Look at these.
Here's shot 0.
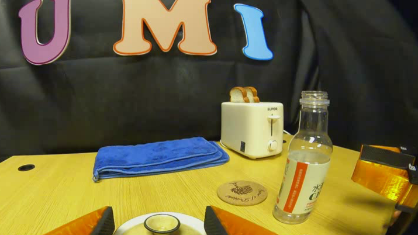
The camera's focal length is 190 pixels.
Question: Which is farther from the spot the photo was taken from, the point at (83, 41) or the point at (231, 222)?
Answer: the point at (83, 41)

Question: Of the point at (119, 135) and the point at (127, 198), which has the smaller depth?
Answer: the point at (127, 198)

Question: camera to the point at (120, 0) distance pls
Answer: 44.7 cm

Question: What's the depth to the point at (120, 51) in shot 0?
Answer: 47.9 cm

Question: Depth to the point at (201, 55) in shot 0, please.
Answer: 59.6 cm

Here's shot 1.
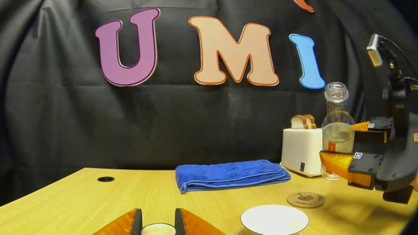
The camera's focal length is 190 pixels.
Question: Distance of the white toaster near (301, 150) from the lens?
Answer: 52.7 cm

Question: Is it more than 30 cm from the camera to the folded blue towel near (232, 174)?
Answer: yes

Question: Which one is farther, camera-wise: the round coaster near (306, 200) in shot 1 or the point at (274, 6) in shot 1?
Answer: the point at (274, 6) in shot 1

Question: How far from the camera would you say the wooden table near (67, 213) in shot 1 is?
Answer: 20.8 cm

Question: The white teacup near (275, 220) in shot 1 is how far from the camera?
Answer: 18.2 cm

